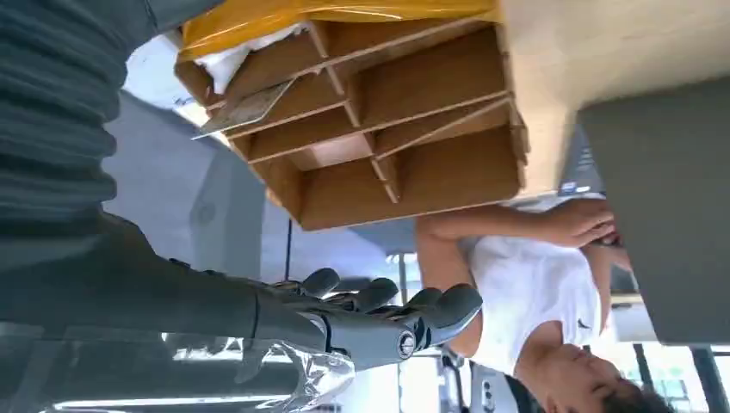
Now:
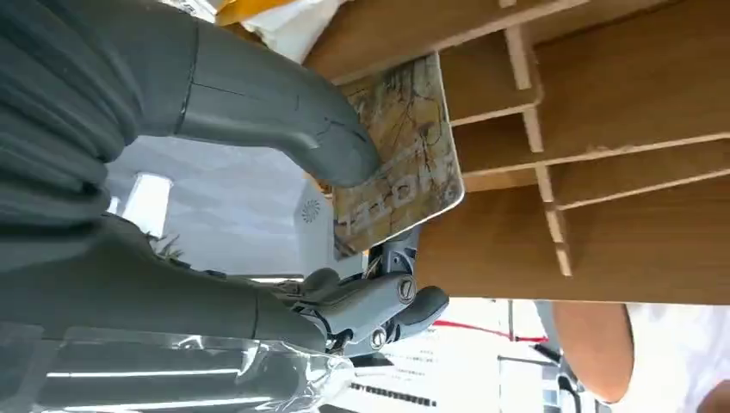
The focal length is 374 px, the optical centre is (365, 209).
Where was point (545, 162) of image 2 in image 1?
[356, 126]
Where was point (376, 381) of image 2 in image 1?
hidden
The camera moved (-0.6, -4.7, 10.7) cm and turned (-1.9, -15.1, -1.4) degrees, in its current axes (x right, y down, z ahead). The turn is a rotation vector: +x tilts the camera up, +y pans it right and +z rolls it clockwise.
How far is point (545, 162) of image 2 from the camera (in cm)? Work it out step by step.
Match in image 1: (356, 126)
Lens distortion: small
With the camera's turn undone = (356, 126) rotated by (1.9, 15.1, 1.4) degrees = (459, 111)
Shift in x = 459 - 545 = -86 px
Pixels from centre = 459 - 365 = 94 px
Depth = (focal length * move right - pixels from centre * move ahead) / shift = (374 * (-0.6) - 94 * 10.7) / (-86) = (-224.4 - 1005.8) / (-86) = -1230.2 / (-86) = 14.3 cm
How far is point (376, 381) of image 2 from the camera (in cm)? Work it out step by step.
Match in image 1: hidden, so can't triangulate
Depth: about 535.2 cm
